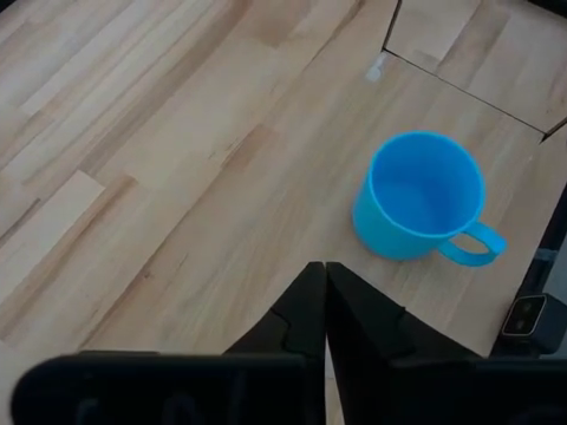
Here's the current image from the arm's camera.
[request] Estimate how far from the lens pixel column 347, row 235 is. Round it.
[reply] 37 centimeters
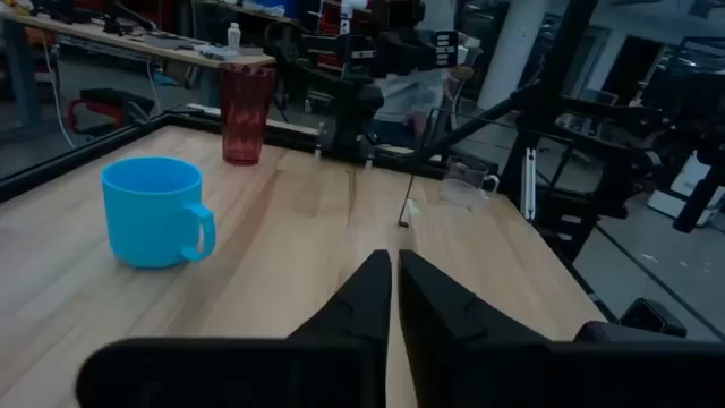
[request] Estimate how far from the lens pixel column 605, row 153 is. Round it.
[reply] 77 centimeters
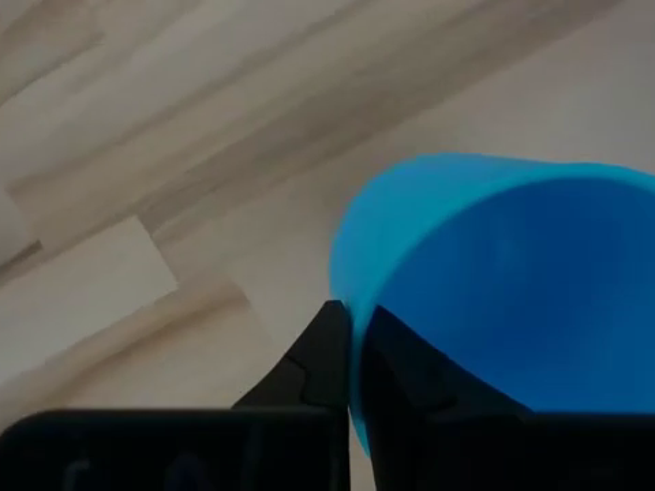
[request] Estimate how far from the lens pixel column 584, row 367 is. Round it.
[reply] 13 centimeters
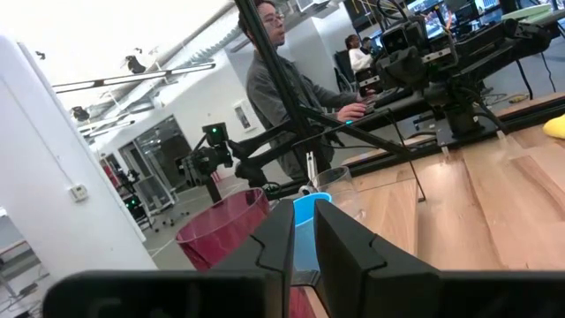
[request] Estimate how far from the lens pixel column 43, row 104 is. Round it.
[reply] 247 centimeters
